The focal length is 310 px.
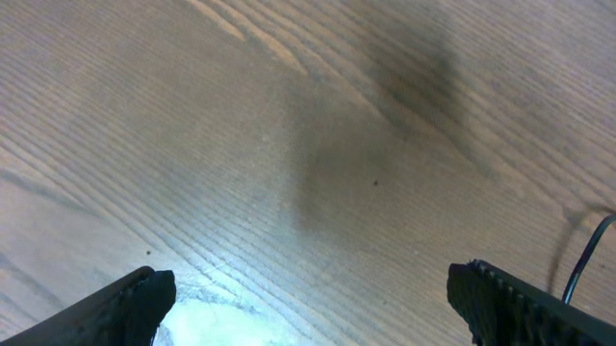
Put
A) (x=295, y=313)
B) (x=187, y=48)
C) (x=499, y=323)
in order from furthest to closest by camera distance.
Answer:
(x=187, y=48) → (x=295, y=313) → (x=499, y=323)

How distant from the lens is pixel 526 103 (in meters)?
0.266

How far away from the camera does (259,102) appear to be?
0.254 metres

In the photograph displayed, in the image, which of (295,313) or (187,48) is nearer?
(295,313)

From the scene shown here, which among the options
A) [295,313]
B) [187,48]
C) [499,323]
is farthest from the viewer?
[187,48]

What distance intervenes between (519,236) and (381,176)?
4.82 inches

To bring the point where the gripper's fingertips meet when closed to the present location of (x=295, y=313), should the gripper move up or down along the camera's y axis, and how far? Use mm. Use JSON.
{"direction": "down", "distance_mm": 72}

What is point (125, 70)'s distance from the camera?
25.1 centimetres

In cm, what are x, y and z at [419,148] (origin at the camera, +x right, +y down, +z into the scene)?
(8.9, -2.1, 25.6)

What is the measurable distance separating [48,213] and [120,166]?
0.207 ft

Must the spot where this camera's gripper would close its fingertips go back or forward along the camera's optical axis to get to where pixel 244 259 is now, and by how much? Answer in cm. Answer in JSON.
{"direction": "forward", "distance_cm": 14.3}

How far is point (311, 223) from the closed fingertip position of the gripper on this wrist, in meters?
0.149

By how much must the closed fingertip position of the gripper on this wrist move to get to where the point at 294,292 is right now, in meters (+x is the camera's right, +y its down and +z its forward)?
(-0.012, 0.057, 0.142)

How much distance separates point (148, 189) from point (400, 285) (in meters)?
0.209

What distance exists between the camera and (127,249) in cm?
23.5

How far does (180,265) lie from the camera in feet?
0.772

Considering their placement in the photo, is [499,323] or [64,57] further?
[64,57]

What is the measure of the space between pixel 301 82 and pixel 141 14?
14.5cm

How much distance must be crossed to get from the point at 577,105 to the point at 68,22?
0.434 m

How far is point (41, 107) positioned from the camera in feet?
0.801

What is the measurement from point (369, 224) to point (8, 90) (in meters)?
0.304

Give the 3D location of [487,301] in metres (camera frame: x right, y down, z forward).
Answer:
(0.046, 0.033, 0.080)

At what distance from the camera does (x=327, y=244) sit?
243 millimetres

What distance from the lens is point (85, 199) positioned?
23.8 centimetres

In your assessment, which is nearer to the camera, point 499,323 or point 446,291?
point 499,323

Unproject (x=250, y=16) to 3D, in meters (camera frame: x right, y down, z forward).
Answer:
(-0.051, -0.132, 0.262)

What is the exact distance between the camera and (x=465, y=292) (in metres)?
0.092
